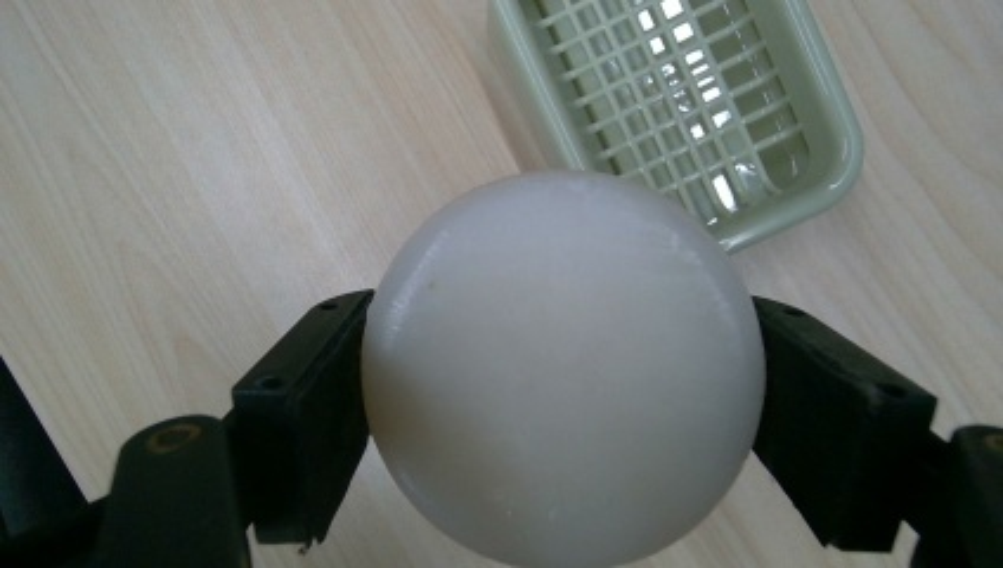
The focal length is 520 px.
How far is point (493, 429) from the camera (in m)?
0.08
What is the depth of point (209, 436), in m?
0.06
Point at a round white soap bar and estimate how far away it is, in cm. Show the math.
Pixel: (561, 349)
Edges: (363, 370), (762, 370)
Apparent span = 762 - 363 = 399 px
Real span ≈ 6.2 cm
Depth = focal length × real span / apparent span = 520 × 6.2 / 399 = 8.1 cm
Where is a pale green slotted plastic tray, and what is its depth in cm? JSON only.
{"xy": [680, 95], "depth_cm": 17.2}
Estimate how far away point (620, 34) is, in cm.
17.3
